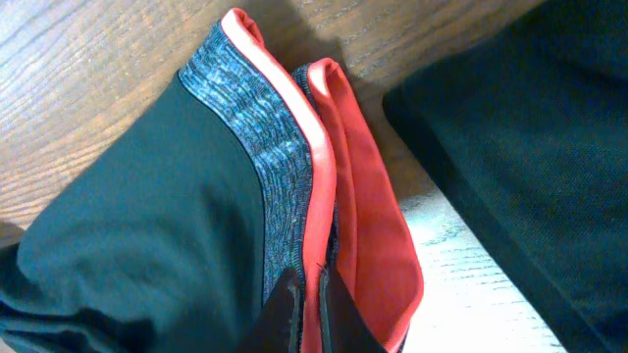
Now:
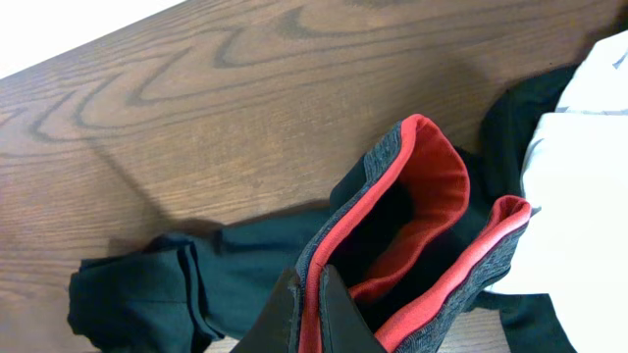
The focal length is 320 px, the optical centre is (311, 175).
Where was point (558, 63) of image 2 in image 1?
out of view
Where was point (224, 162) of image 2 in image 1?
[129, 89]
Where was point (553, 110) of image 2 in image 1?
out of view
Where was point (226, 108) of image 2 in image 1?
out of view
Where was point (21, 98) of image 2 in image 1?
out of view
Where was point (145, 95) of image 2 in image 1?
out of view
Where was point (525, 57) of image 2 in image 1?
out of view
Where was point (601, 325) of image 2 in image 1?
out of view
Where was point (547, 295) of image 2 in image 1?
out of view
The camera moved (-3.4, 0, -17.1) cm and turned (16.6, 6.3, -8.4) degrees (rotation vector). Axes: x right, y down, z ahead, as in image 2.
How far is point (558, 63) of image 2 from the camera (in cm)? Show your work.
Same point in image 1: out of view, so can't triangulate
Depth ~ 27.4 cm
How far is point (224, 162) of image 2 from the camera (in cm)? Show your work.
Same point in image 1: (129, 89)
Lens distortion: small
Corrected for the turn = (129, 89) rotated by (-16.6, -6.3, 8.4) degrees = (98, 152)
Parallax in x = 98 - 224 = -126 px
Pixels from centre = 98 - 311 = -213 px
Depth = (focal length * move right - pixels from centre * move ahead) / parallax = (320 * (-3.4) - (-213) * (-17.1)) / (-126) = (-1088 - 3642.3) / (-126) = -4730.3 / (-126) = 37.5 cm
